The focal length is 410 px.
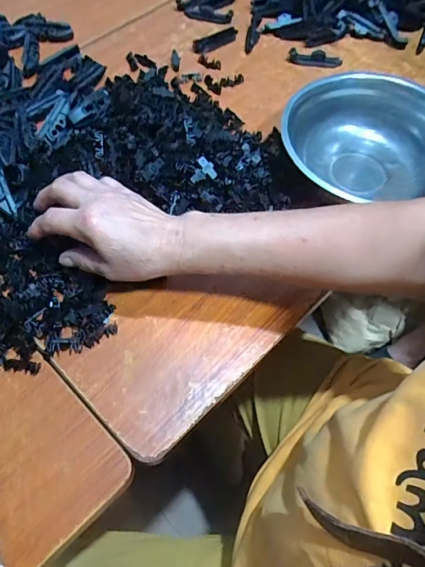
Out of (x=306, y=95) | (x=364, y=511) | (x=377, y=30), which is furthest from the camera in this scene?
(x=377, y=30)

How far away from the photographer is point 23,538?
1.008 ft

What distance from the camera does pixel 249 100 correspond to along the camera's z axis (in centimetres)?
58.7

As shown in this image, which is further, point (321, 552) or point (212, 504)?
point (212, 504)

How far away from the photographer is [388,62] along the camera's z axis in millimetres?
665

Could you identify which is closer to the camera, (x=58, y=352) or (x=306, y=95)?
(x=58, y=352)

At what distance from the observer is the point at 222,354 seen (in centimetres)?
40.0

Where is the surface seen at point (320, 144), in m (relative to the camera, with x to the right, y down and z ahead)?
(0.132, -0.172, 0.549)

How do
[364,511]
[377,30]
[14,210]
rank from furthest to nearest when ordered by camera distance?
[377,30] → [14,210] → [364,511]

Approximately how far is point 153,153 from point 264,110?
0.186 m

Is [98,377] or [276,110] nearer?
[98,377]

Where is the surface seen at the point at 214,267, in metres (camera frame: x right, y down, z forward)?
(0.000, -0.012, 0.356)

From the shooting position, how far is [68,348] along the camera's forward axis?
0.387m

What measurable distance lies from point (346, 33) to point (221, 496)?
2.787ft

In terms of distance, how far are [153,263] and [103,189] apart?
0.088 m

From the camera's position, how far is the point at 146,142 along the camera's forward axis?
499mm

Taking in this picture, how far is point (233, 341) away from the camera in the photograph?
1.337 feet

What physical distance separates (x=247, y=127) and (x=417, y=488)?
0.470 meters

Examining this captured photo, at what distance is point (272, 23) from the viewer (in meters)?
0.680

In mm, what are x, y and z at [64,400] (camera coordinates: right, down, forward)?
(-137, 109, 362)

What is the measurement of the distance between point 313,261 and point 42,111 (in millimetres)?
414

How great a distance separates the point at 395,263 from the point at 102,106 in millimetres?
395

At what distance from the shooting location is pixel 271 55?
652mm
